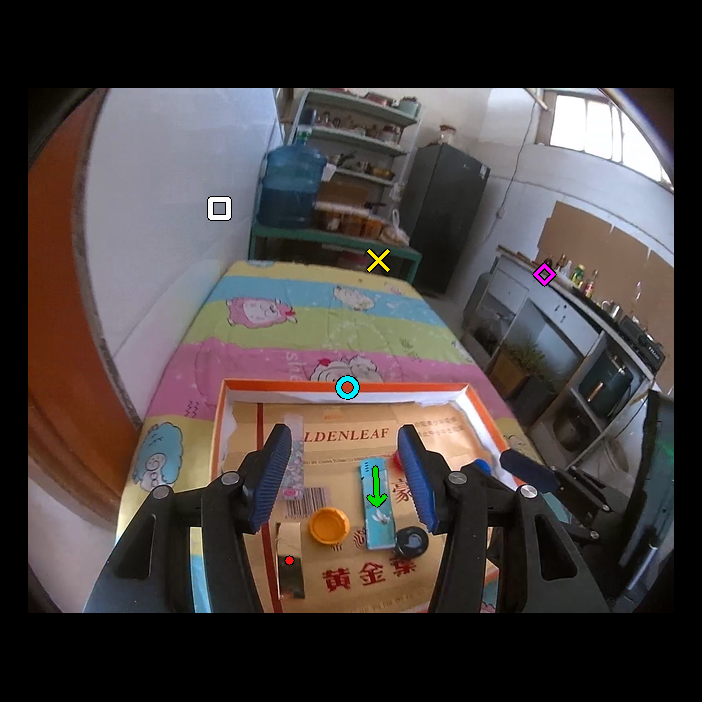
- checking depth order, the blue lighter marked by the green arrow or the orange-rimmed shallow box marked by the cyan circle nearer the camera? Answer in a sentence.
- The blue lighter is closer.
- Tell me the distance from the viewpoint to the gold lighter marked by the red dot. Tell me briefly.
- Estimated at 12.6 cm.
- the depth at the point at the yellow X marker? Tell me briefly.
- 227.9 cm, roughly.
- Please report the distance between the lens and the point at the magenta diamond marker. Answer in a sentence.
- I'd say 93.9 cm.
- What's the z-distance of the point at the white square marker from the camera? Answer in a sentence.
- That's 38.6 cm.
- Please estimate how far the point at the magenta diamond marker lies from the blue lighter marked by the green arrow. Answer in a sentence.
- It comes to 139.6 cm.
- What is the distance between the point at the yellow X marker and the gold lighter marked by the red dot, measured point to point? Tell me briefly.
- Estimated: 246.5 cm.
